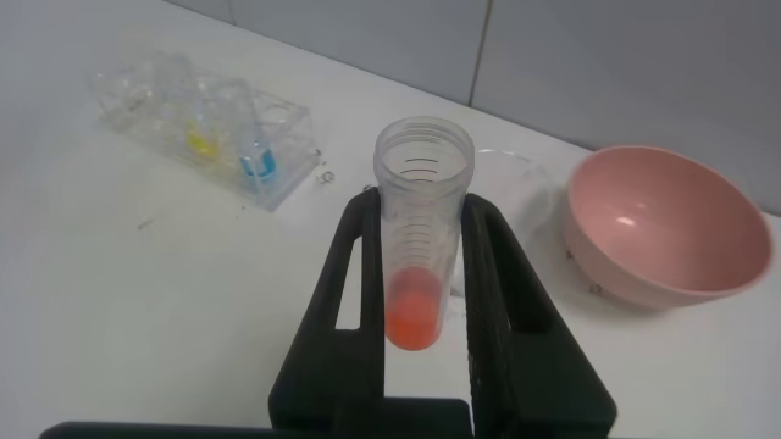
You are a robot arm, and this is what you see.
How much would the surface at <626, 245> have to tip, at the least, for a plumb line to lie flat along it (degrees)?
83
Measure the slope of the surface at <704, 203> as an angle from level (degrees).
65
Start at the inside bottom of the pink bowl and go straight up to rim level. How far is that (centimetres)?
6
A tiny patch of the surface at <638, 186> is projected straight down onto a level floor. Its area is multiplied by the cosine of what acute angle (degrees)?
59
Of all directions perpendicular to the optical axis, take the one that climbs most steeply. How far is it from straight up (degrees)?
52
